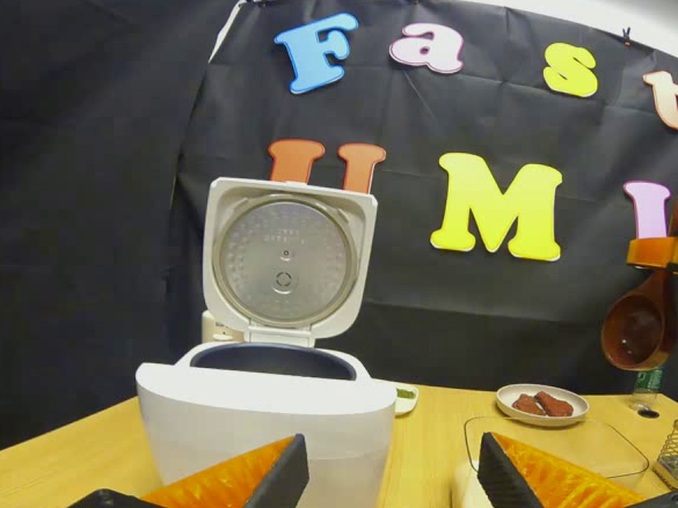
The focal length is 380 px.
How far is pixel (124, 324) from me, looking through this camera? 83.0 cm
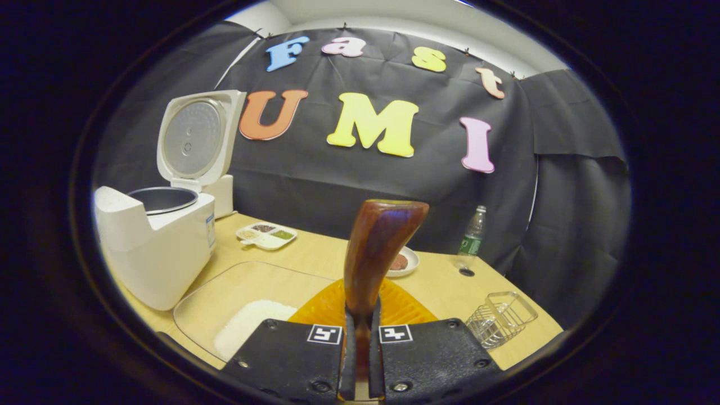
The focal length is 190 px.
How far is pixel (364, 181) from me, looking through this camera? 69.3 cm
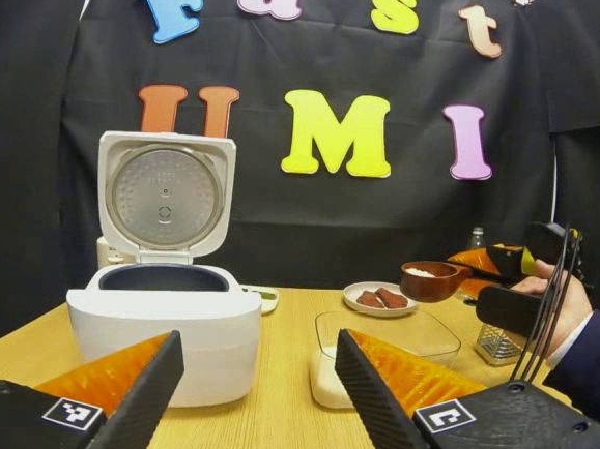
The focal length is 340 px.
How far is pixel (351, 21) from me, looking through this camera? 90.3 cm
